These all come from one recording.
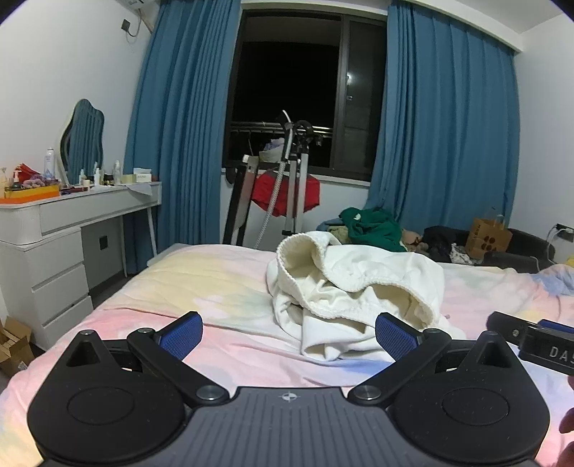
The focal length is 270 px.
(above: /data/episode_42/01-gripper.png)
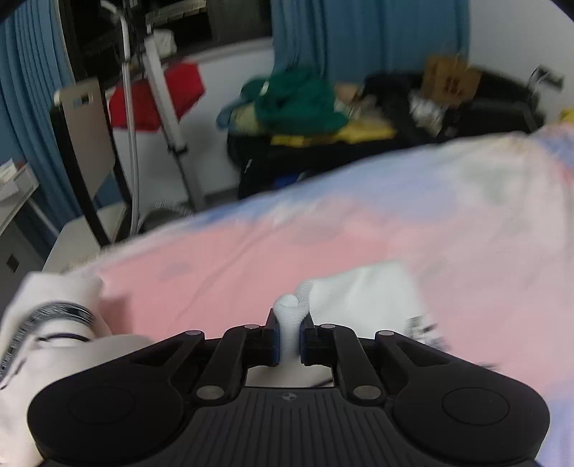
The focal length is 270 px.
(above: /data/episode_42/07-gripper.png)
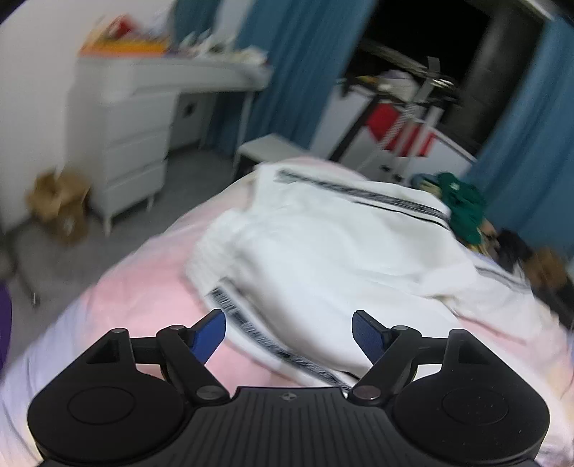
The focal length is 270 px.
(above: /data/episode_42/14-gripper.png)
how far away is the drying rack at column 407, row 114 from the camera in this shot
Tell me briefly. It's 1.1 m away.
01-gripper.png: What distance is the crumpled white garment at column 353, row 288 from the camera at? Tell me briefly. Around 0.5 m.
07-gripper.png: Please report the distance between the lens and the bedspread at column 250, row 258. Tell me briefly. Its depth is about 0.3 m.
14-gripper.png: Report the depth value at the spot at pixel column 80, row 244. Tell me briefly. Its depth is about 1.0 m.
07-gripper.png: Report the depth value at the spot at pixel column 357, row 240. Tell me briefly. Roughly 0.3 m.
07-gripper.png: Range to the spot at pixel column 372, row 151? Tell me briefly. Its depth is about 0.9 m.
